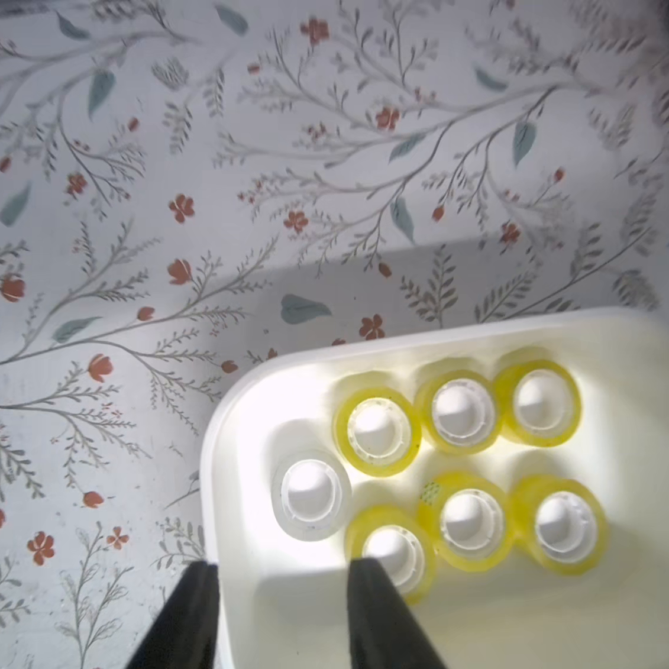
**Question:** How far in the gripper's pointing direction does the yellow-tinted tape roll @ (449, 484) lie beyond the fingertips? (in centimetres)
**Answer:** 11.2 cm

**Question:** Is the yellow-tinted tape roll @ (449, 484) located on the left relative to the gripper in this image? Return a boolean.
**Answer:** False

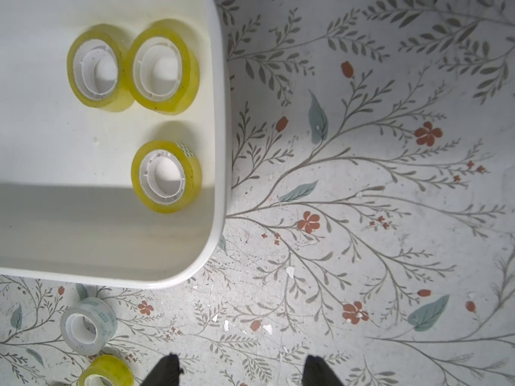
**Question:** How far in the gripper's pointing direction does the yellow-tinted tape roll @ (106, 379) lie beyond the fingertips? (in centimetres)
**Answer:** 9.8 cm

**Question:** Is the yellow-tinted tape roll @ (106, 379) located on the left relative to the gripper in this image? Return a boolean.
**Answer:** True

